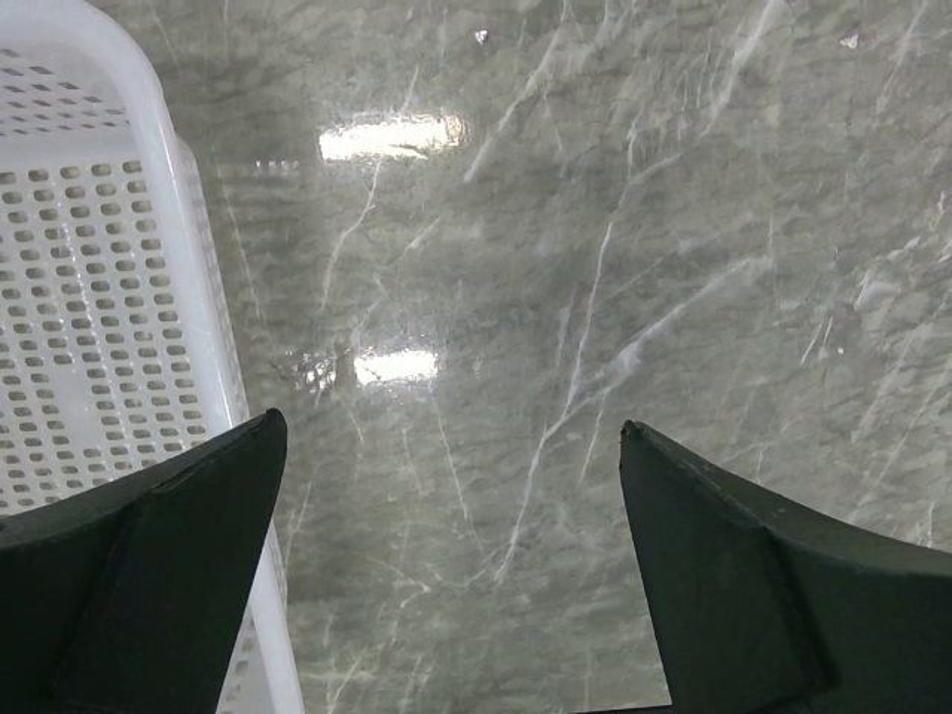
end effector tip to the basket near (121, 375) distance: 25.5 centimetres
